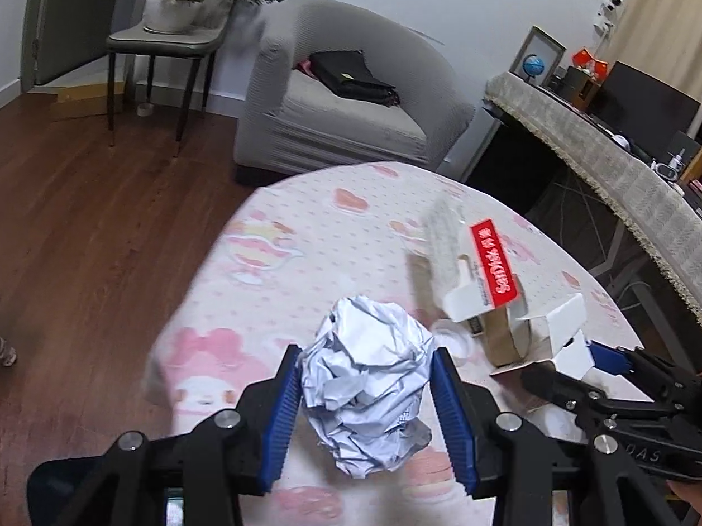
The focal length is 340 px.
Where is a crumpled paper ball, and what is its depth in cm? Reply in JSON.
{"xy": [366, 390], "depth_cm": 9.9}
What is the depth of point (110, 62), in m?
0.785
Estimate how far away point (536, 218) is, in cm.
164.5
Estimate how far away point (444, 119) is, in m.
1.001
